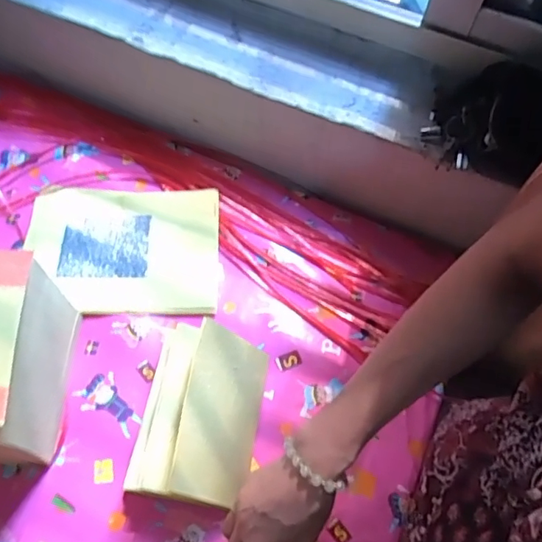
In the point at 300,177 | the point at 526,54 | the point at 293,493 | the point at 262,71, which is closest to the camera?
the point at 293,493

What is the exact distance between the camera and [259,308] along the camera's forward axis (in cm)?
61.8

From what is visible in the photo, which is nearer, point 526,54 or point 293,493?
point 293,493

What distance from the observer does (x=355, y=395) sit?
1.308ft

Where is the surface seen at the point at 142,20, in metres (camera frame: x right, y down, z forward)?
(-0.159, -0.311, 0.645)

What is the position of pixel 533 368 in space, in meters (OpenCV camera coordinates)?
(0.297, 0.110, 0.588)

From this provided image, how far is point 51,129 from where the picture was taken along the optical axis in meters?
0.723

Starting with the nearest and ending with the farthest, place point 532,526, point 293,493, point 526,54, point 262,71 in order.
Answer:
point 532,526 < point 293,493 < point 526,54 < point 262,71

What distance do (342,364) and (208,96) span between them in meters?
0.364

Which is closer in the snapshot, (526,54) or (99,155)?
(526,54)

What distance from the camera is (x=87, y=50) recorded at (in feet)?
2.198

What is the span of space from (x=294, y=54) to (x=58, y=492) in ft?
1.795

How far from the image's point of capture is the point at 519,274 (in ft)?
1.156

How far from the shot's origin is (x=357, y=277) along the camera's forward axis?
63.9 centimetres

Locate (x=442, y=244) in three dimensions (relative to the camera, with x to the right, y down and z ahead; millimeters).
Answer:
(219, -33, 662)

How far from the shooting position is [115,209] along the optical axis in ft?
2.189

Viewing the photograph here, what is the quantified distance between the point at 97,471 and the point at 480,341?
0.388 meters

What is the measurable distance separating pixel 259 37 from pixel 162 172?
210 mm

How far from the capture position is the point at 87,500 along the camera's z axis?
511 millimetres

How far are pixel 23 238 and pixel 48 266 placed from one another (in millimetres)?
53

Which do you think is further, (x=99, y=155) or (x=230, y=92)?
(x=99, y=155)

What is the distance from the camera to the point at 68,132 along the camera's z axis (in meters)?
0.720

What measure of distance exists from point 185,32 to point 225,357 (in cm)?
40.2
